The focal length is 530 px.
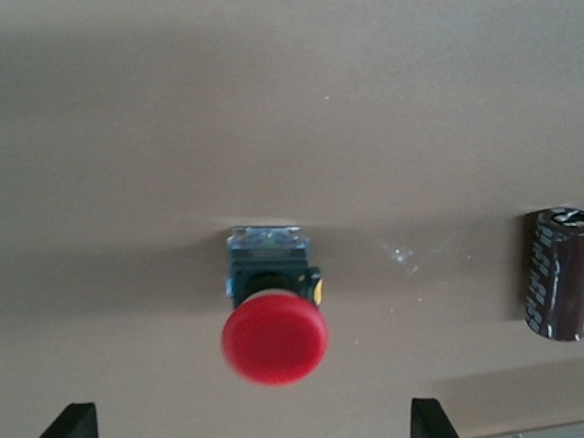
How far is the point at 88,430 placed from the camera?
14.6cm

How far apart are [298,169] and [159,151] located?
6.2cm

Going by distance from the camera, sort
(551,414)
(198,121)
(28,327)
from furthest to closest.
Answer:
(551,414) > (28,327) > (198,121)

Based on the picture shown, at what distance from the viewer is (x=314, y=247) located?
25.9 centimetres

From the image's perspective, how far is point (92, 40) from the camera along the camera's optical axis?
0.215m

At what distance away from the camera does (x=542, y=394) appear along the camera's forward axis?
0.309 meters

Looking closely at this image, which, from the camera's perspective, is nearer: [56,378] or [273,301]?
[273,301]

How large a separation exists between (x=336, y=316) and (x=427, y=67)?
0.427 feet

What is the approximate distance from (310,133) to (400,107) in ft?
0.138

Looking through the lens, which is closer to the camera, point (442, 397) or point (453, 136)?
point (453, 136)

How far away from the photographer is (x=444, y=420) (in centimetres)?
13.5

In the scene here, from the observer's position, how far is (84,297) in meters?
0.258

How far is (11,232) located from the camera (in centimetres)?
24.2

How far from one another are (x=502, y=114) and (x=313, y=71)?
0.294ft

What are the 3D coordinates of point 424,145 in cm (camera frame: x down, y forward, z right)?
(-3.4, 24.4, 6.1)

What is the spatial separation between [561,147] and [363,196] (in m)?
0.097

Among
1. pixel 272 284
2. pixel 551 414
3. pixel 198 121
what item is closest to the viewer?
pixel 272 284

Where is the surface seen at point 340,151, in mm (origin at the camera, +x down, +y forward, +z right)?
(-31, 242, 22)

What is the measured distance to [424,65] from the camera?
23.0 cm

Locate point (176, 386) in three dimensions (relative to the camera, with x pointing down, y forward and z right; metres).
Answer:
(0.089, 0.283, -0.062)

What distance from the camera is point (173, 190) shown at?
0.794ft

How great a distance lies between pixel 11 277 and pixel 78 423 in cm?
14.0

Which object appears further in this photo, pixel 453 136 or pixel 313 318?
pixel 453 136
